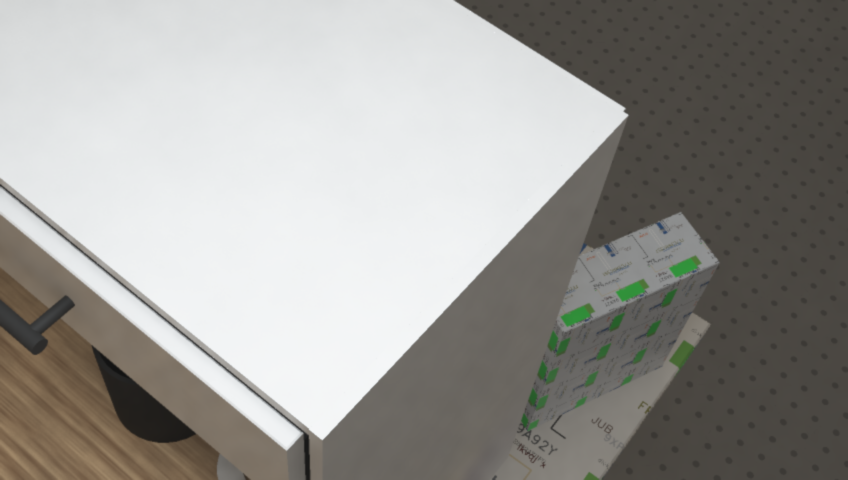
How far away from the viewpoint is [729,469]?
1758 mm

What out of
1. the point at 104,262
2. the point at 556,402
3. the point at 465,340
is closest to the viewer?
the point at 104,262

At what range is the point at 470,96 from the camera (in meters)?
0.66

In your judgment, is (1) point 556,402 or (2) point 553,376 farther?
(1) point 556,402

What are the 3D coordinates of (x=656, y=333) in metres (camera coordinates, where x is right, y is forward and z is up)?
(0.221, 1.063, -0.089)

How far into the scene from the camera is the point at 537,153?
63.6 cm

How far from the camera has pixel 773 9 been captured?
2.33 meters

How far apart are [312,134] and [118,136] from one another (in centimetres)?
10.7

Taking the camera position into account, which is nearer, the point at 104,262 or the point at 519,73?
the point at 104,262

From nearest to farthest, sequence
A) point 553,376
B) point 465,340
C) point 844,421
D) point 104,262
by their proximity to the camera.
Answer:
point 104,262 → point 465,340 → point 553,376 → point 844,421

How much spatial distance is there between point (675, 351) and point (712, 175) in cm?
97.6

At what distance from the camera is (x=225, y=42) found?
2.181 feet

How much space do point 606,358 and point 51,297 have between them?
562mm

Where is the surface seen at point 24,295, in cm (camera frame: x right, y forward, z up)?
(-28.3, 79.1, -3.9)

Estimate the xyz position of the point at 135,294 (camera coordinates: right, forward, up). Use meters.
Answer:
(-0.154, 0.598, -0.029)

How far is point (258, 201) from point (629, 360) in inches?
22.90

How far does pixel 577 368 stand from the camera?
1.03 m

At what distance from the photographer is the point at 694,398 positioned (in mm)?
1822

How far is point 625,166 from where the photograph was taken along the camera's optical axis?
81.69 inches

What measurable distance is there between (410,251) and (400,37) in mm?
154

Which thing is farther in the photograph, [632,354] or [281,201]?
[632,354]

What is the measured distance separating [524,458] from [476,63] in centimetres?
53.5

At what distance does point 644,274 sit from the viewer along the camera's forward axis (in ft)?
3.20
